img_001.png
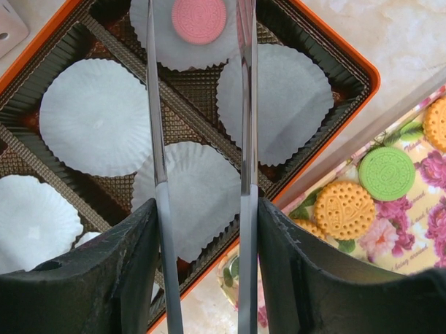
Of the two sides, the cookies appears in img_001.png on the right.
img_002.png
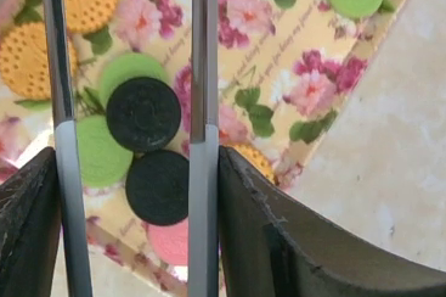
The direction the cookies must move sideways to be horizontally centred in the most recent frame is right.
